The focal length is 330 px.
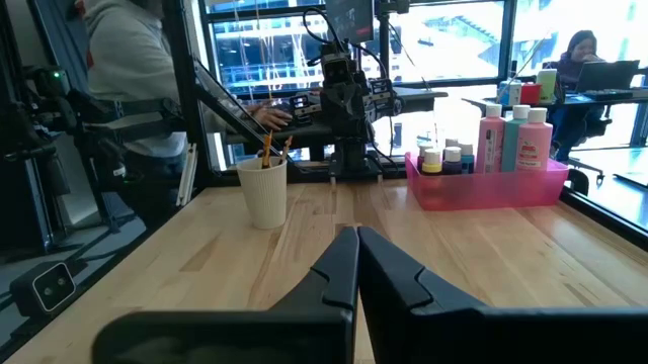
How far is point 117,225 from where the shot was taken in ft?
8.640

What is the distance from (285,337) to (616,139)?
4.694 meters

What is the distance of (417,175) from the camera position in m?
0.597

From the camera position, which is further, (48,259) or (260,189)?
(48,259)

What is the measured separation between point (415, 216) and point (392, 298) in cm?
51.6

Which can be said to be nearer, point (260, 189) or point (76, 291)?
point (76, 291)

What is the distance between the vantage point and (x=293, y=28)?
11.194ft

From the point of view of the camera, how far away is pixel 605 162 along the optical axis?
3.203 m

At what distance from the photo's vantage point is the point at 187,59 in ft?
2.247

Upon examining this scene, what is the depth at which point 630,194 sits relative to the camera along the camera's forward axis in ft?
8.402

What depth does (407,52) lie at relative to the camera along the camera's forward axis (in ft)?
11.221

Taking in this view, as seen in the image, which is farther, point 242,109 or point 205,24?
point 205,24

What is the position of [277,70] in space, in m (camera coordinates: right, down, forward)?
(-0.577, -1.218, 3.561)

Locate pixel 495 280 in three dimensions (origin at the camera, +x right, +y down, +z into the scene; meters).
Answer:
(0.195, 0.117, 0.388)

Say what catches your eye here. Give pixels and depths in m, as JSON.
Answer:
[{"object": "pale cup", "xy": [268, 194], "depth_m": 0.528}, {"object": "brushes", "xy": [267, 152], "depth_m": 0.535}]

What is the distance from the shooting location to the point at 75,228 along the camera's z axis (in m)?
2.645

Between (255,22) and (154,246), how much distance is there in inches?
135.31

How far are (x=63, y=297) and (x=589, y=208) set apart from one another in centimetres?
74.9
